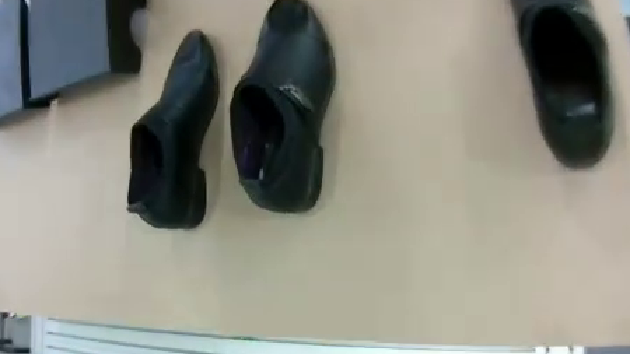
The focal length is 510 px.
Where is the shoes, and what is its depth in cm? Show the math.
Position in the image: (280, 122)
Endpoints: (232, 95), (327, 107)
Size in pixels = √((327 − 232)² + (107 − 95)²) = 96 px
Actual size ≈ 10.5 cm
Depth = focal length × actual size / size in pixels = 510 × 10.5 / 96 = 55.8 cm
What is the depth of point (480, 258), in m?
0.462
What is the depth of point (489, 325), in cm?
45.0
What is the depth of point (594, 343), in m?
0.393
